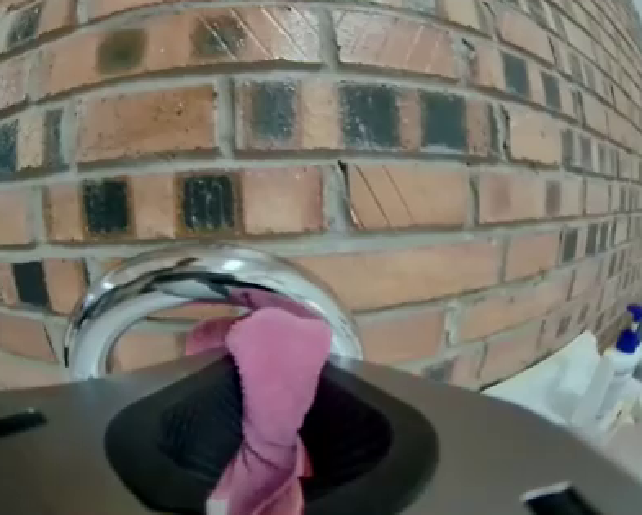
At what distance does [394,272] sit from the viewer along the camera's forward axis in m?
0.20

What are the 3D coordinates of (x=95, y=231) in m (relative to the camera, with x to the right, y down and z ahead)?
(-0.164, -0.014, 0.135)

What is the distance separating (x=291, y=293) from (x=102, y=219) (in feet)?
0.51

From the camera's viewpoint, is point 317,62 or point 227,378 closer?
point 227,378

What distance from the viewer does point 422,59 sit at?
16.0 centimetres

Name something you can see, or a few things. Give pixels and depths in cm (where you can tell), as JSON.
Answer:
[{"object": "bottle", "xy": [619, 362]}, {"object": "faucet", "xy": [156, 283], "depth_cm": 7.4}, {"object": "cloth", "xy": [275, 414], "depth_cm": 9.3}]

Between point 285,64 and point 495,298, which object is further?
point 495,298

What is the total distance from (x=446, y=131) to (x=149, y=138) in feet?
0.75

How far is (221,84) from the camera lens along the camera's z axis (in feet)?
0.43

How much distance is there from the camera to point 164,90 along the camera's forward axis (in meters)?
0.12

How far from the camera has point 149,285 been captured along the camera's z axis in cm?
7.3

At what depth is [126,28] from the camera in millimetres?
97

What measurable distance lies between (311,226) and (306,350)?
0.10 m

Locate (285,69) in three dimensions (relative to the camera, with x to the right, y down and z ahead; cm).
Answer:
(-2.1, -12.8, 13.8)

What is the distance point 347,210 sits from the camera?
0.18 meters

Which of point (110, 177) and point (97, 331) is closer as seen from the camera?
point (97, 331)

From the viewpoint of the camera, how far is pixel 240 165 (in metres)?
0.15

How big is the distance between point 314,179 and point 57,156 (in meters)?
0.20
